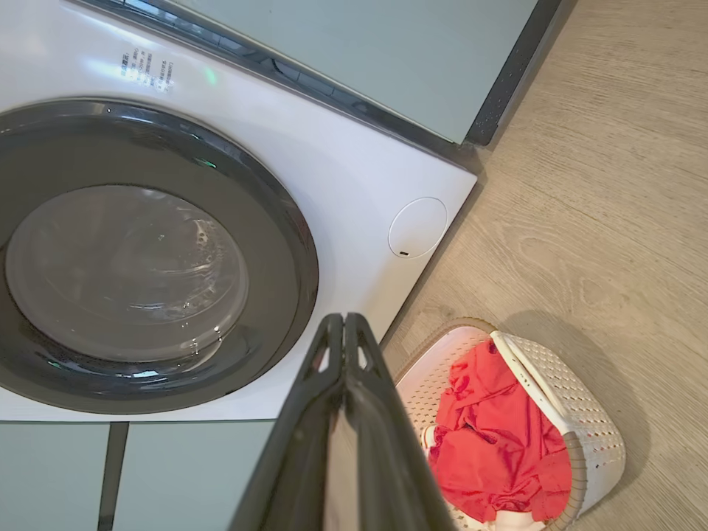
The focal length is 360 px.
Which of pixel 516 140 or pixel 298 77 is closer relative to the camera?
pixel 298 77

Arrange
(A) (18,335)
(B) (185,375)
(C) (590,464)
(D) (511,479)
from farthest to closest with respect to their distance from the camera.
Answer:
(B) (185,375), (A) (18,335), (D) (511,479), (C) (590,464)

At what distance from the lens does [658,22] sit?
43.9cm

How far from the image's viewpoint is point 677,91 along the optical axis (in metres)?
0.412

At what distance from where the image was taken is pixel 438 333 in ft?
1.493

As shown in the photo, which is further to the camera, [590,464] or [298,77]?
[298,77]

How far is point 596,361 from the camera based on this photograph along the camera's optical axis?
1.418 feet

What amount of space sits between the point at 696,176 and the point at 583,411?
27.5cm

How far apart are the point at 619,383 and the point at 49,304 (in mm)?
730

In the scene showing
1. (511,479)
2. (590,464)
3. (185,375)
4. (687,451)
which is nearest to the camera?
(590,464)

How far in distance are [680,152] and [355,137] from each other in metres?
0.371

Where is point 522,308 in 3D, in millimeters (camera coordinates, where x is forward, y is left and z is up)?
(527, -238, -61)

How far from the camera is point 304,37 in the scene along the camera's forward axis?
1.372 ft

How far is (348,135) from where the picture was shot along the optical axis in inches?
19.08

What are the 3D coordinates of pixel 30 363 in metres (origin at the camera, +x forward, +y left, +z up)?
(0.489, 0.460, -0.139)

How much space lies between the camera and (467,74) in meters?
0.514

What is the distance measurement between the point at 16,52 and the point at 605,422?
2.273ft

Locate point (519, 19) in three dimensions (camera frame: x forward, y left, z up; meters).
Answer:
(0.499, -0.228, 0.340)

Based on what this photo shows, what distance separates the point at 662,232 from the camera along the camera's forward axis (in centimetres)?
40.2

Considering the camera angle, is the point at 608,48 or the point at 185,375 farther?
the point at 185,375

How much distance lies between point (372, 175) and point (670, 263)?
1.192ft

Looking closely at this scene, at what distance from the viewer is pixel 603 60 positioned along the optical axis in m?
0.493

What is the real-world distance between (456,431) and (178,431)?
1.729 ft
